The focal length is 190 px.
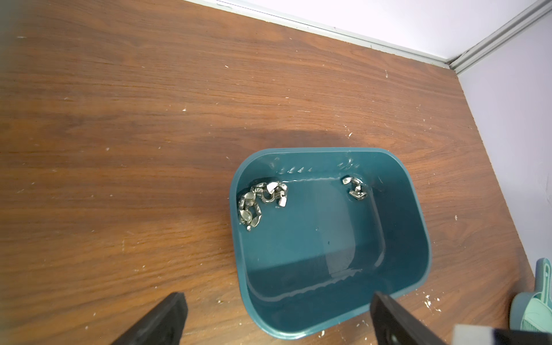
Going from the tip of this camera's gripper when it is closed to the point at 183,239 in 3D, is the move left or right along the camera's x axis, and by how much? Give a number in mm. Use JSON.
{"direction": "left", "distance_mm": 101}

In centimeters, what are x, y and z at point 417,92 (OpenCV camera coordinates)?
(34.0, -21.5, 46.6)

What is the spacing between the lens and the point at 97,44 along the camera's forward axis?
0.755 ft

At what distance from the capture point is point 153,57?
0.822 feet

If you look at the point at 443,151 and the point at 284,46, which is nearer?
the point at 284,46

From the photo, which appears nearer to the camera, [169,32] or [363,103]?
[169,32]

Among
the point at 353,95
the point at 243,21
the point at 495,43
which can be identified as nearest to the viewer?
the point at 243,21

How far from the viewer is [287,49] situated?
0.342m

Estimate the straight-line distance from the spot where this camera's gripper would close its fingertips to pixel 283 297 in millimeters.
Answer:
149

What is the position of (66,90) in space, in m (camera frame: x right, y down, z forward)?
(-0.225, -0.097, 0.207)

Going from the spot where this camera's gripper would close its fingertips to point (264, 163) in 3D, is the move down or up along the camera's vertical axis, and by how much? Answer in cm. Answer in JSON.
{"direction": "up", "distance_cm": 7.4}

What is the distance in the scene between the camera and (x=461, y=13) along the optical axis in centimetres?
43.6

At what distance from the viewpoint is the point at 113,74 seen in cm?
22.8

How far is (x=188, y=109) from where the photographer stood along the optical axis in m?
0.249

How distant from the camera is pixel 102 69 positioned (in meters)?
0.225

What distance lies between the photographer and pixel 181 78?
0.257 meters

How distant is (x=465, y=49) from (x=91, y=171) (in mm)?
860

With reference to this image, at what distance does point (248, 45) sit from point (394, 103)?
323 mm

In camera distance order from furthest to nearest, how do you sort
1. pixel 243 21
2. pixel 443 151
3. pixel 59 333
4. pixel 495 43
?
pixel 495 43, pixel 443 151, pixel 243 21, pixel 59 333

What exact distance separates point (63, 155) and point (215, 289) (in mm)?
198

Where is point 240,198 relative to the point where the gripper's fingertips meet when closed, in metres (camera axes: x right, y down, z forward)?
(-0.043, -0.038, 0.135)

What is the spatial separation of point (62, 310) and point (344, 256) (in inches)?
11.81

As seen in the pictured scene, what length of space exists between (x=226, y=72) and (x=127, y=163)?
6.97 inches

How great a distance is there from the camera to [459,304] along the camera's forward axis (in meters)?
0.341

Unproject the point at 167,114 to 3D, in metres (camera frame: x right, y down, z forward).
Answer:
(-0.135, -0.084, 0.238)

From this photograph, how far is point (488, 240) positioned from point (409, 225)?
0.325 metres
